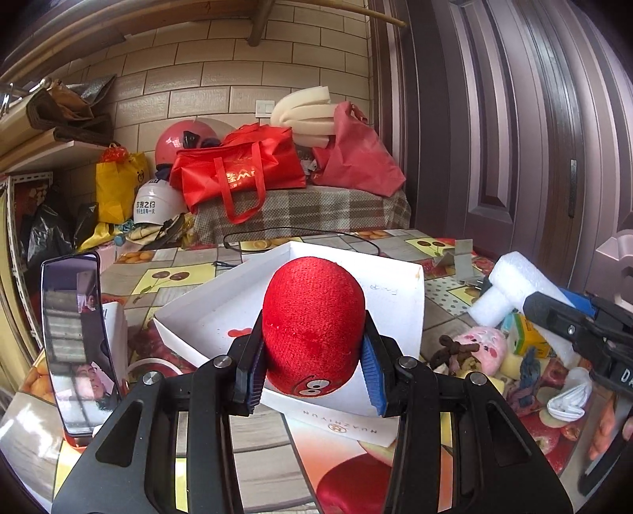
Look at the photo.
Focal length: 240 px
[INFO] depth diff the foam block near (510, 285) - point (385, 423): 0.13 m
[INFO] depth diff the open white box near (400, 300) - point (404, 371): 0.27 m
[INFO] depth diff the pink plush near (482, 348) - the red plush toy near (313, 324): 0.09 m
